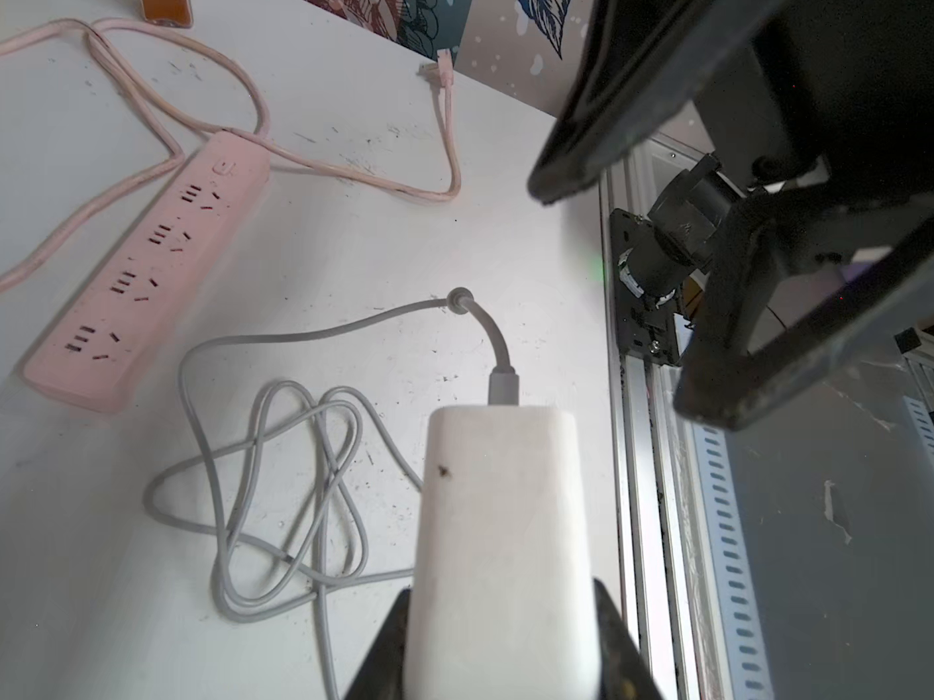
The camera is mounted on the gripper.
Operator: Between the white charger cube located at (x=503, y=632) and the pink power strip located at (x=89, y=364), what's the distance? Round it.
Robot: That's roughly 31 centimeters.
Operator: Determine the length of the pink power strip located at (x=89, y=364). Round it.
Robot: 23 centimeters, roughly.
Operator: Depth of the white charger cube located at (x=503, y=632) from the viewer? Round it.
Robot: Somewhere near 7 centimeters.
